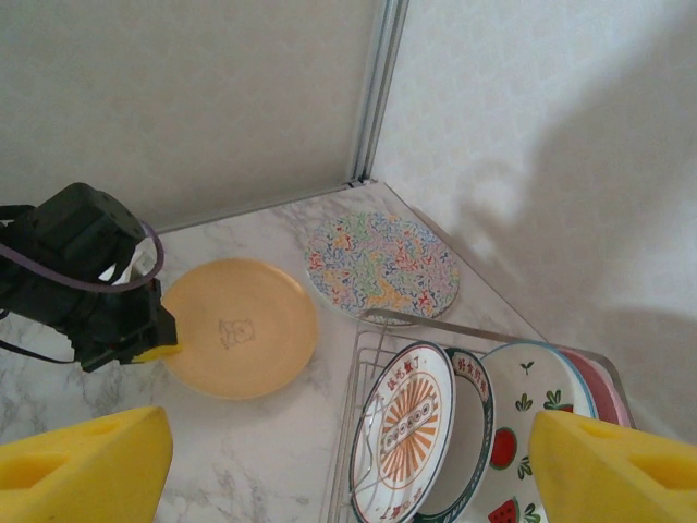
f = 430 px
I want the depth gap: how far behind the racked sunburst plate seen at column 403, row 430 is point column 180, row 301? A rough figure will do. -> 14cm
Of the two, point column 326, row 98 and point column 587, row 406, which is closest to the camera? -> point column 587, row 406
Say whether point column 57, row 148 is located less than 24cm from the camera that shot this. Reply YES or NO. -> NO
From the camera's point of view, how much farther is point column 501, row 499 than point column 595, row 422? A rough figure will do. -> 30cm
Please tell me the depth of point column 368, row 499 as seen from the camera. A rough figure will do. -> 41cm
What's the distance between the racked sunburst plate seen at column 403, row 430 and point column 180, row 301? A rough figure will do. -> 33cm
